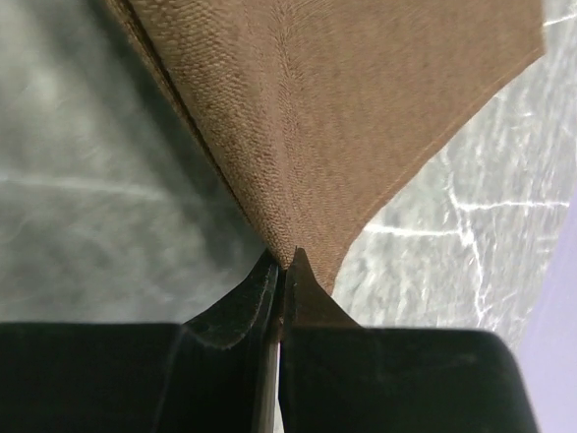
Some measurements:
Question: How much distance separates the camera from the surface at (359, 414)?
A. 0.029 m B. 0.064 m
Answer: A

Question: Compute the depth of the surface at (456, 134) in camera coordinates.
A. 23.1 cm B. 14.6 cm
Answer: A

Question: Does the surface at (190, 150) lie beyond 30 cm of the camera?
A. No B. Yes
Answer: A

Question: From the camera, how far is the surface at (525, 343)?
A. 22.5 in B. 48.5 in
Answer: A

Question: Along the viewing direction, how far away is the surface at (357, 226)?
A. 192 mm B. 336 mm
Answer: A

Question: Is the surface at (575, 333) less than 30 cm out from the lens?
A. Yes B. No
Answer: B

